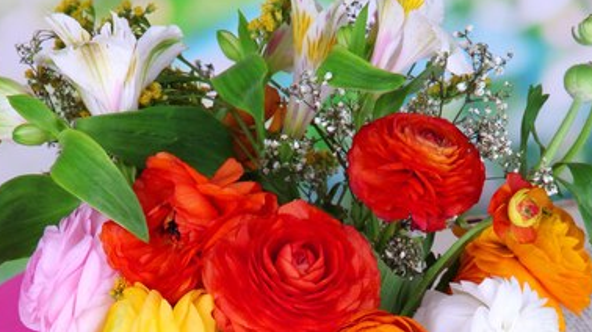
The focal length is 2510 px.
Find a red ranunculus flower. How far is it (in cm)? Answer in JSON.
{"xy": [288, 282], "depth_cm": 93.4}
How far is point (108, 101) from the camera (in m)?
0.952
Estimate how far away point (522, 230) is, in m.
0.957
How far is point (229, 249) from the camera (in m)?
0.937
